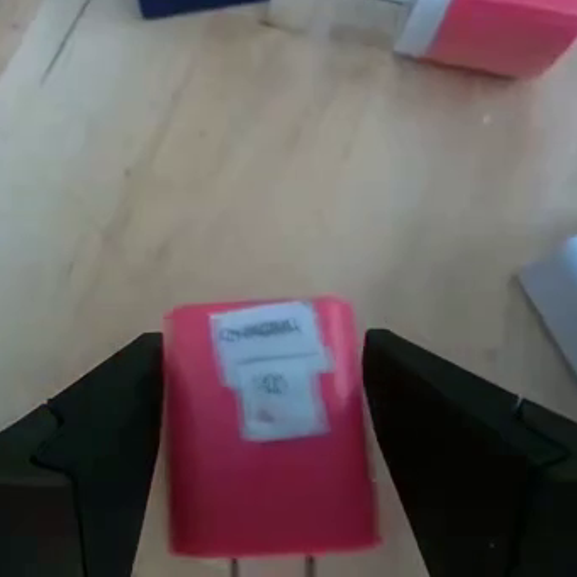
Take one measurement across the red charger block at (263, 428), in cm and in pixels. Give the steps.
Real size ~ 3.2 cm
Edge pixels: (166, 434), (364, 423)
Apparent size = sqrt((364 - 166)**2 + (434 - 423)**2) = 198 px
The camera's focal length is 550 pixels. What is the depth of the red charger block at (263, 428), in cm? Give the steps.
Distance = focal length * real size / apparent size = 550 * 3.2 / 198 = 8.9 cm
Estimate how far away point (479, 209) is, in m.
0.126
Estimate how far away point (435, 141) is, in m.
0.131
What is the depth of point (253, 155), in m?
0.132
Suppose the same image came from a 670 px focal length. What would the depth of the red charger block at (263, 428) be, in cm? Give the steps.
Distance = focal length * real size / apparent size = 670 * 3.2 / 198 = 10.8 cm
